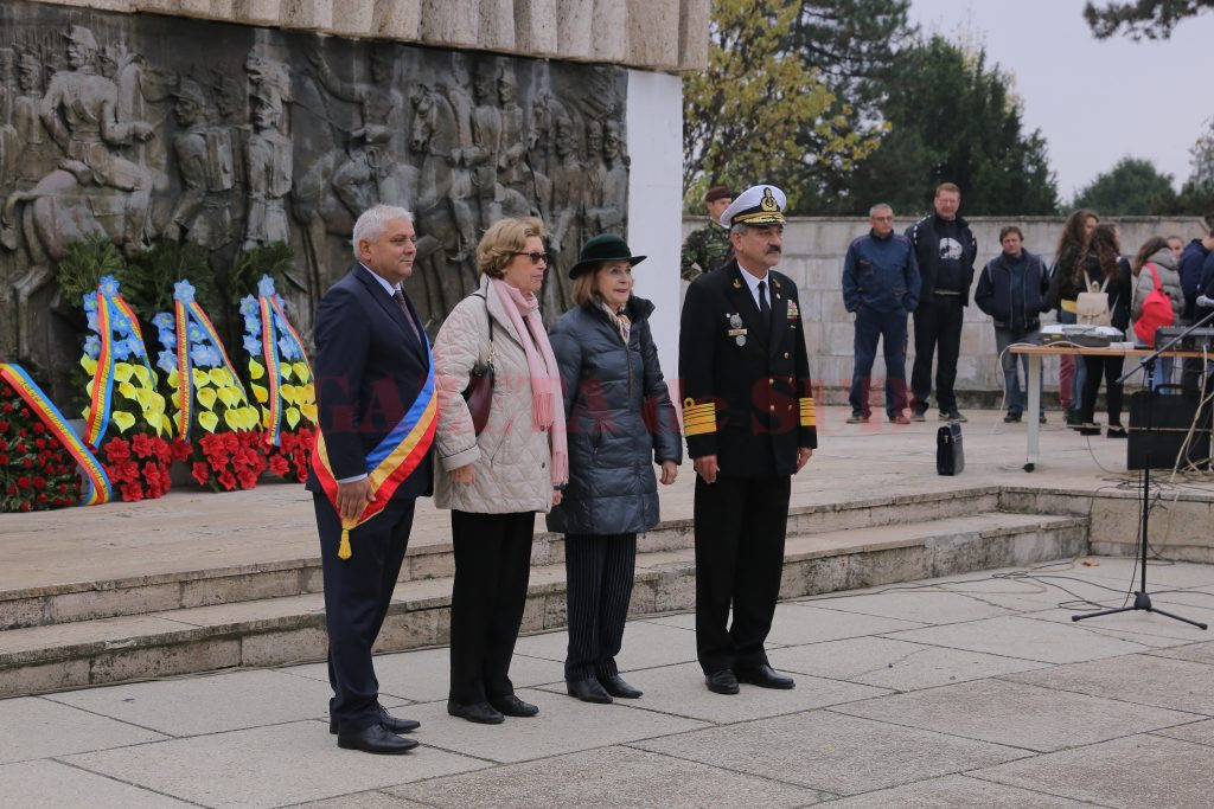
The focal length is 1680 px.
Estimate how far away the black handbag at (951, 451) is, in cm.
1218.0
